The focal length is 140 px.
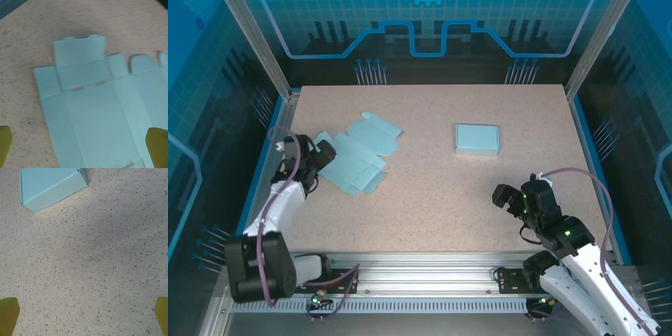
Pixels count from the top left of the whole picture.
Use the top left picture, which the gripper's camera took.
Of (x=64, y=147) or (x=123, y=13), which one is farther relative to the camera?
(x=123, y=13)

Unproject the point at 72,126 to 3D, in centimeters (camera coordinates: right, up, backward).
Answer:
(-1.8, -6.4, -20.7)

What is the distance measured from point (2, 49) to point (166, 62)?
340 mm

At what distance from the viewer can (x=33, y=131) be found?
185mm

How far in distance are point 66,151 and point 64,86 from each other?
0.317 feet

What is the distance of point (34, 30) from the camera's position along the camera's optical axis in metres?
0.225

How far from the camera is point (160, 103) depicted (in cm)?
28.7

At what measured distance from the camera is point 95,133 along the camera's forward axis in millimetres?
218

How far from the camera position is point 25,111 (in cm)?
18.8

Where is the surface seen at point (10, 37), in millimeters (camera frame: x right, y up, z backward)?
(-115, 73, -206)

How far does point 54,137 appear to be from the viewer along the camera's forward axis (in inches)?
7.50

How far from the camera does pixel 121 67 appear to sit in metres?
0.270

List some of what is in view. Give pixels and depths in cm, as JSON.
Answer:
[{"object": "blank", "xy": [104, 115], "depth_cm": 23.3}]

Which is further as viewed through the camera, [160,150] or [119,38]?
[119,38]

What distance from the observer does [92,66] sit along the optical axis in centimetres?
24.8

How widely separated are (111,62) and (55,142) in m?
0.174

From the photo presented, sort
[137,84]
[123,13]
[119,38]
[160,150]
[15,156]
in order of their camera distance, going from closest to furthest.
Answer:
1. [160,150]
2. [15,156]
3. [137,84]
4. [119,38]
5. [123,13]

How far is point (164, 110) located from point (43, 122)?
9.54 inches
